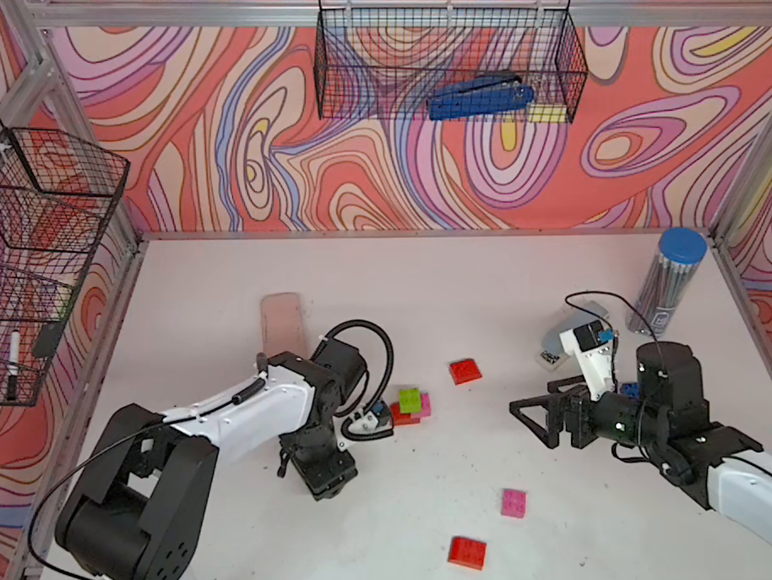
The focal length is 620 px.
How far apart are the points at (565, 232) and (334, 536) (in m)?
0.745
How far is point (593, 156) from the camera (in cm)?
114.2
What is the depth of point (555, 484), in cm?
91.1
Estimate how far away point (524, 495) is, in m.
0.889
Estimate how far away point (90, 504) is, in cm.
48.3
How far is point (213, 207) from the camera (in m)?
1.220
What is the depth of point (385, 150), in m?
1.126
